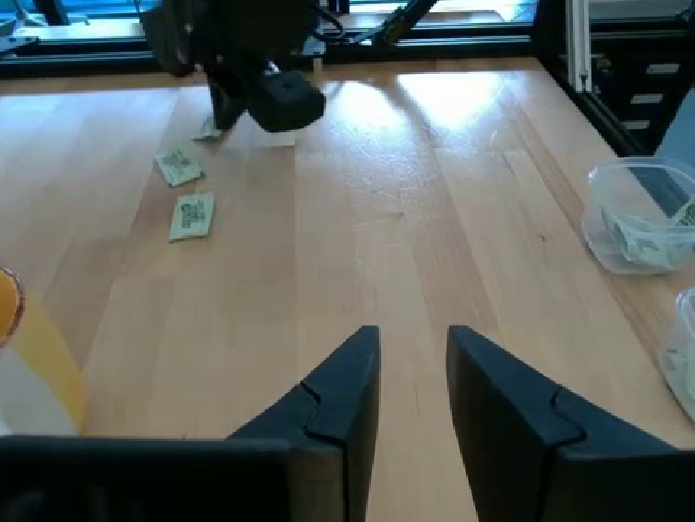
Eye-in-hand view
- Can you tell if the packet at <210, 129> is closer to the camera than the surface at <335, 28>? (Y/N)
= Y
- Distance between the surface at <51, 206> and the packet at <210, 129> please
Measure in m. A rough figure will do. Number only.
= 0.17
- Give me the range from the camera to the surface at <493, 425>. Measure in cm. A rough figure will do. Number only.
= 7
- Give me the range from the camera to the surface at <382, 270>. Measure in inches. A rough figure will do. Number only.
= 14
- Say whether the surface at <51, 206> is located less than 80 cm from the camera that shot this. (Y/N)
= Y
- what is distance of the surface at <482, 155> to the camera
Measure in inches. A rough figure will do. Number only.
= 19
